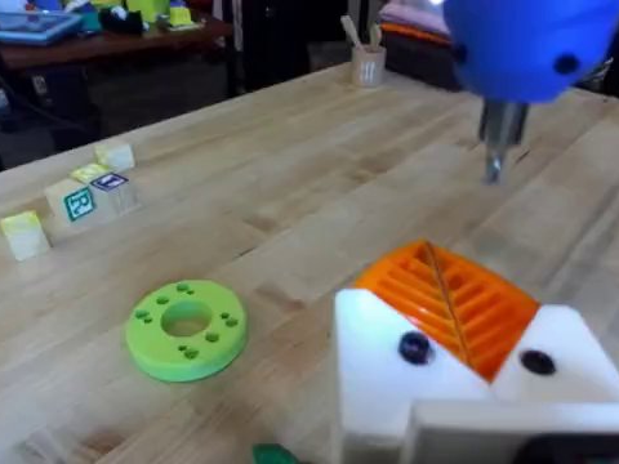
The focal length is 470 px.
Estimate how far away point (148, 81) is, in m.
3.24
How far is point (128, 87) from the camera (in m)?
3.14
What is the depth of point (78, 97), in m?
1.44
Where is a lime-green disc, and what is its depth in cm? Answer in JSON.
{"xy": [187, 320], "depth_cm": 37.9}
